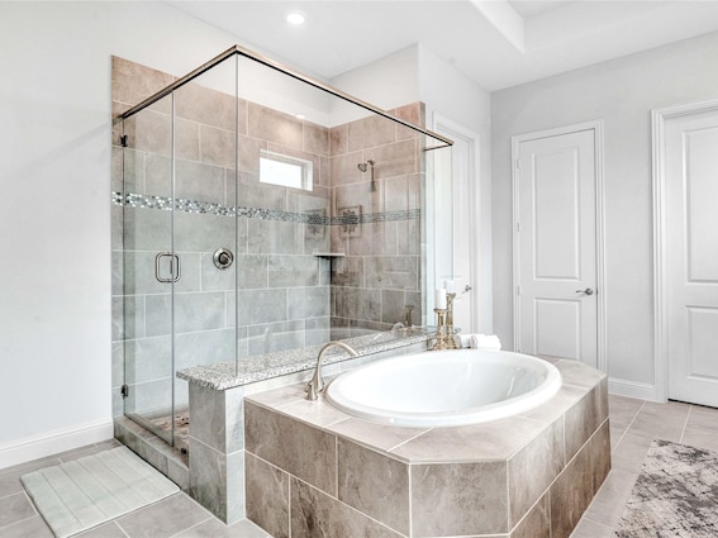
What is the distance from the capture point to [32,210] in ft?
7.39

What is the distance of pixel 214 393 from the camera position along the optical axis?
5.59 ft

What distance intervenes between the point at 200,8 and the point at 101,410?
248 cm

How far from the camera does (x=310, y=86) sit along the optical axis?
235cm

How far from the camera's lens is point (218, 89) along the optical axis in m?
2.09

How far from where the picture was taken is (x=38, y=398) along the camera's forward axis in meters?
2.28

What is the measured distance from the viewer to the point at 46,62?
90.8 inches

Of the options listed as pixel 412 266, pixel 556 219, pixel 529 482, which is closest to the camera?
pixel 529 482

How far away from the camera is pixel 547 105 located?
3694 mm

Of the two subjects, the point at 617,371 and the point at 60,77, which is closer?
the point at 60,77

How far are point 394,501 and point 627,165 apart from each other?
10.5 ft

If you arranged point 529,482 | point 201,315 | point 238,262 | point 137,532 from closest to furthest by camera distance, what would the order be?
point 529,482, point 137,532, point 238,262, point 201,315

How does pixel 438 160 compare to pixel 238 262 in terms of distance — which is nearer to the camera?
pixel 238 262

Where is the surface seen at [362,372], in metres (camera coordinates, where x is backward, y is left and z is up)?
(-1.99, -0.02, -0.47)

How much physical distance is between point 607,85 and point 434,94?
1.37 metres

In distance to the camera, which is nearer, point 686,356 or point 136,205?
point 136,205

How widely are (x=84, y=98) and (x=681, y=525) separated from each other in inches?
135

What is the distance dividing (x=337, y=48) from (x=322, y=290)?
187 centimetres

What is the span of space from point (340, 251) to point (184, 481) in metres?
1.47

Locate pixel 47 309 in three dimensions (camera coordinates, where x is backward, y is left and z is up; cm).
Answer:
(-230, 160, -21)

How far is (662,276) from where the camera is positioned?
3.14 m

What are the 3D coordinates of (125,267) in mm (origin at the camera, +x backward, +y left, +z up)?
(-2590, 1353, 7)

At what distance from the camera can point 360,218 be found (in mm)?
2778
